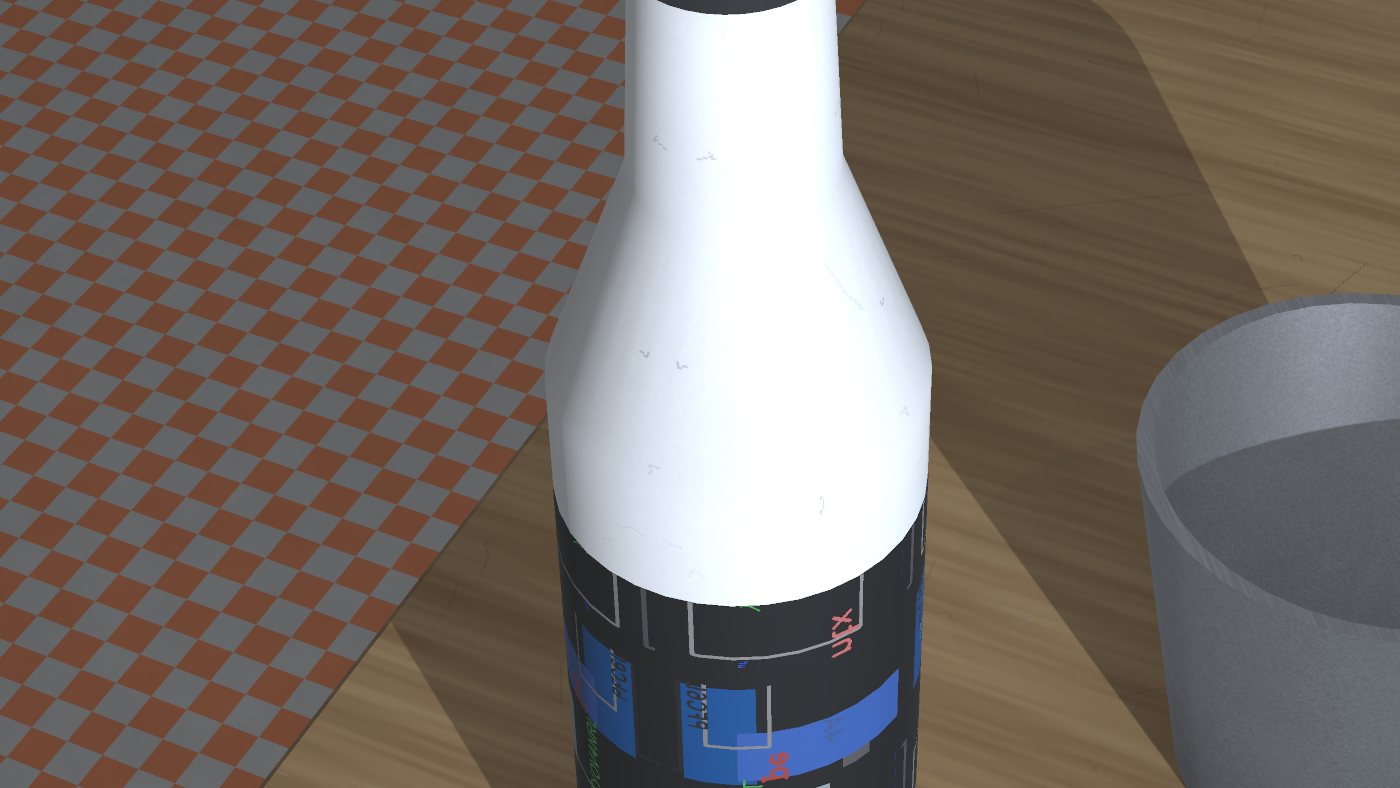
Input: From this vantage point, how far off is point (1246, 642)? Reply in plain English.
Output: Roughly 50.5 centimeters from the viewpoint.
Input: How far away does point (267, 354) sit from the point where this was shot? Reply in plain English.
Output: Roughly 204.1 centimeters.
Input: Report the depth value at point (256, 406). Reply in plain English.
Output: I'd estimate 200.1 centimeters.
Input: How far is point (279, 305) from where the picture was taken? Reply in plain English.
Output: Point (279, 305) sits about 207.9 centimeters away.
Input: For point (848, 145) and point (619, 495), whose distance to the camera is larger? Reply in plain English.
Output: Point (848, 145), I'd say.
